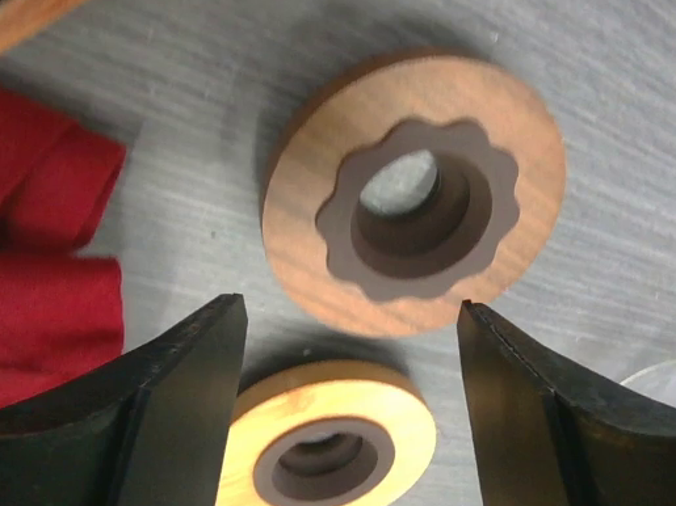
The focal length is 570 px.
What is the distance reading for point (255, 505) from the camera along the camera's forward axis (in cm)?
24.6

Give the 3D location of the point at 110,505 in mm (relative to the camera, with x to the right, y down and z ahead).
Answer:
(-27, 30, 69)

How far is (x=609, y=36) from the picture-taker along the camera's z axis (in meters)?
0.186

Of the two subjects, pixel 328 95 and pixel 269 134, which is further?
pixel 269 134

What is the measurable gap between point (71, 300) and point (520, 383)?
12.5cm

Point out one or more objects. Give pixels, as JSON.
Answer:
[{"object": "brown wooden ring", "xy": [509, 188]}]

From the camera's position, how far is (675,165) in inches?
8.80

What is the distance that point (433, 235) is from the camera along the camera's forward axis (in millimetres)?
198

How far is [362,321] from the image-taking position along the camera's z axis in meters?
0.197

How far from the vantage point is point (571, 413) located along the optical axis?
7.3 cm

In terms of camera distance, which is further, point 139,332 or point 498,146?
point 139,332

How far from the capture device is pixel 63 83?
160mm

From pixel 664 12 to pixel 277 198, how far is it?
14.5cm

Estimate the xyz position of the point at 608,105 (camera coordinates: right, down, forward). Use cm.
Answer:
(9.8, -5.4, 20.1)

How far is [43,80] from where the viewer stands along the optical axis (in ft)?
0.519

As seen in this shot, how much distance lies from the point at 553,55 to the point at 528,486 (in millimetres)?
149

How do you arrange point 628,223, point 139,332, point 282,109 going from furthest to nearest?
point 628,223 > point 139,332 > point 282,109

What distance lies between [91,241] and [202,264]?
37 mm
